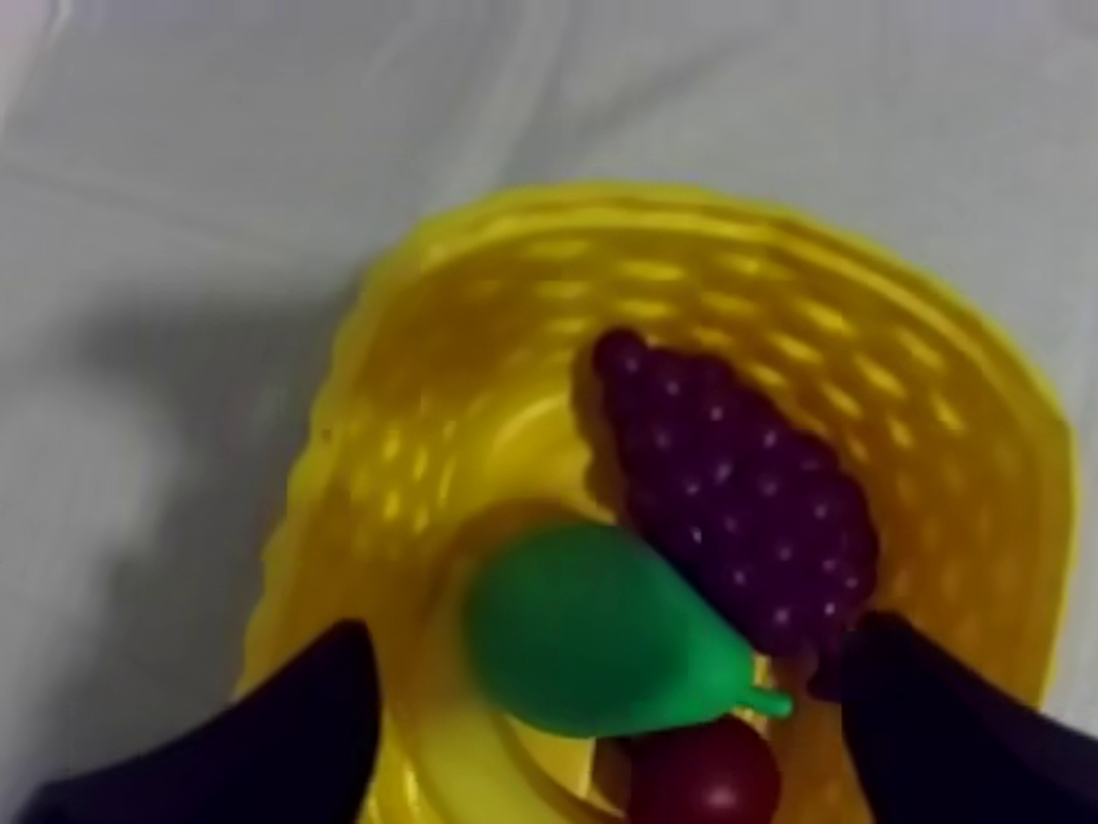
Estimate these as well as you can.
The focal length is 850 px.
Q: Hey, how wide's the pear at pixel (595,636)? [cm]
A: 7.9 cm.
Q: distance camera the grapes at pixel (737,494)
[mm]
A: 251 mm.
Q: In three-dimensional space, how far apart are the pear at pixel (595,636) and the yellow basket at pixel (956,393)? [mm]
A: 125 mm.
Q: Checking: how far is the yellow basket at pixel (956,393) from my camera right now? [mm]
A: 229 mm.
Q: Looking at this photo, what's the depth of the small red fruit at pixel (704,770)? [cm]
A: 23.7 cm.
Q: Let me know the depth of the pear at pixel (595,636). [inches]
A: 9.2 in.
